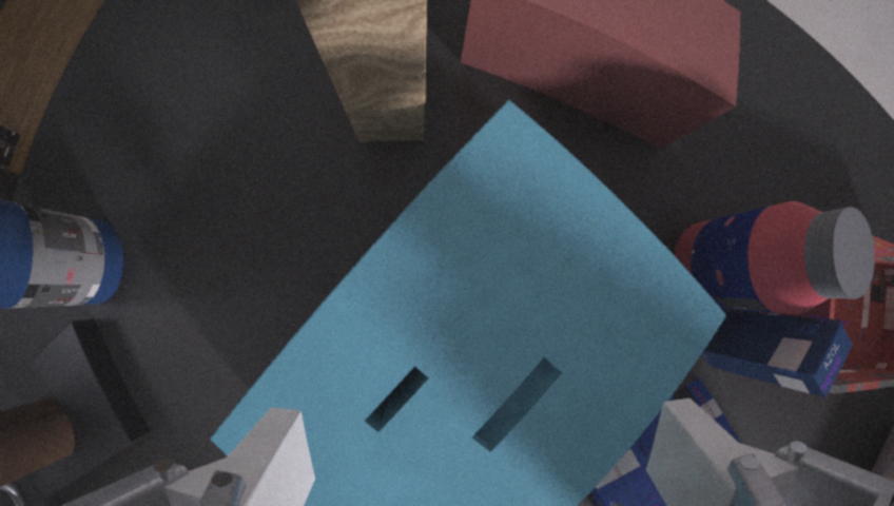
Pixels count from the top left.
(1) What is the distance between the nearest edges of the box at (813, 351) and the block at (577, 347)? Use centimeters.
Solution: 3.1
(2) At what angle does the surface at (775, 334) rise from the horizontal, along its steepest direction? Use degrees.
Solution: 90
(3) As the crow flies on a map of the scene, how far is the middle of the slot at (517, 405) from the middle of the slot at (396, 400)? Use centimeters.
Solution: 3.7
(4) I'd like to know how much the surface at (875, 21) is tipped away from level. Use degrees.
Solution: 90
